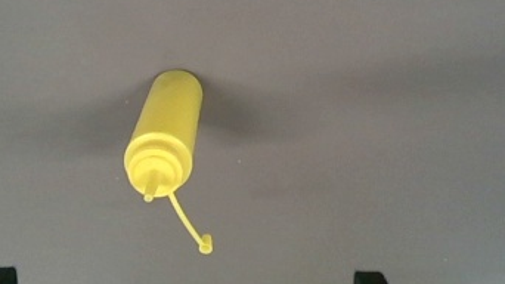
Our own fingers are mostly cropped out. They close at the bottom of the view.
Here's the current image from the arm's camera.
Distance, please: fingertips to the yellow bottle located at (160,150).
a. 32.2 centimetres
b. 22.7 centimetres
b. 22.7 centimetres
